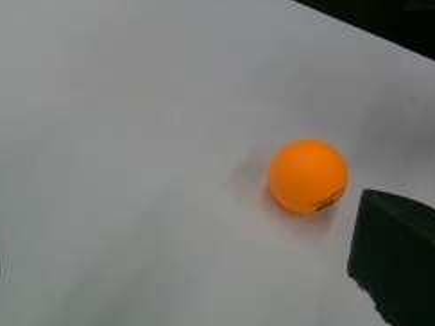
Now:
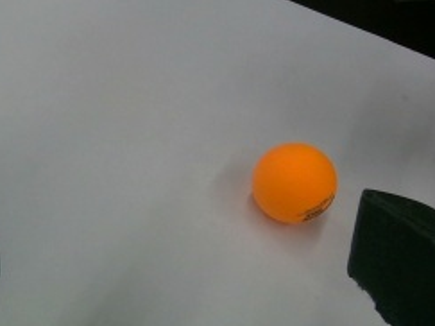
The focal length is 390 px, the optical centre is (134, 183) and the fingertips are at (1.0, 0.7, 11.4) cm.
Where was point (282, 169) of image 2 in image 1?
[296, 163]
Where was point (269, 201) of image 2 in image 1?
[284, 193]
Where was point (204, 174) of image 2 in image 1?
[221, 168]
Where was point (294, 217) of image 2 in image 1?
[307, 208]
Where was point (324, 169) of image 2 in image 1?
[336, 164]
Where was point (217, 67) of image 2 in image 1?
[231, 67]
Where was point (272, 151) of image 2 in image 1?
[287, 146]
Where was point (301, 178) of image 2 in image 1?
[314, 171]
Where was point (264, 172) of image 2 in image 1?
[279, 166]
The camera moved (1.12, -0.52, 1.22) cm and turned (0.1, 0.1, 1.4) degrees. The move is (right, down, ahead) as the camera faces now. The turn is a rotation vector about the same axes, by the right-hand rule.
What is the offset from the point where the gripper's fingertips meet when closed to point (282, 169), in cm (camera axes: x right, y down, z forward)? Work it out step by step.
Same point in image 1: (296, 163)
Lens distortion: small
Without the rotation = (296, 163) rotated by (-0.1, -0.1, -1.4) degrees = (295, 160)
Disparity in x = 295 - 282 = 13 px
Pixels from centre = 295 - 134 = 161 px
Depth = (focal length * move right - pixels from centre * move ahead) / disparity = (390 * 1.12 - 161 * 1.22) / 13 = (436.8 - 196.42) / 13 = 240.38 / 13 = 18.5 cm
Right of the camera = (x - centre x) * depth / focal length = (282 - 134) * 18.5 / 390 = 7.0 cm
Down from the camera = (y - centre y) * depth / focal length = (169 - 183) * 18.5 / 390 = -0.7 cm
From the fingertips = (right, down, depth) - fingertips = (7.0, -0.7, 18.5) - (1.0, 0.7, 11.4) = (6.0, -1.4, 7.1) cm
Is that point where the fingertips would close? no
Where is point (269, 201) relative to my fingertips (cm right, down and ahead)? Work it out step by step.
Same point in image 1: (284, 193)
Lens distortion: small
Without the rotation = (284, 193) rotated by (-0.1, -0.1, -1.4) degrees = (283, 190)
Disparity in x = 283 - 269 = 14 px
Pixels from centre = 283 - 134 = 149 px
Depth = (focal length * move right - pixels from centre * move ahead) / disparity = (390 * 1.12 - 149 * 1.22) / 14 = (436.8 - 181.78) / 14 = 255.02 / 14 = 18.2 cm
Right of the camera = (x - centre x) * depth / focal length = (269 - 134) * 18.2 / 390 = 6.3 cm
Down from the camera = (y - centre y) * depth / focal length = (201 - 183) * 18.2 / 390 = 0.8 cm
From the fingertips = (right, down, depth) - fingertips = (6.3, 0.8, 18.2) - (1.0, 0.7, 11.4) = (5.3, 0.1, 6.8) cm
Is that point where the fingertips would close? no
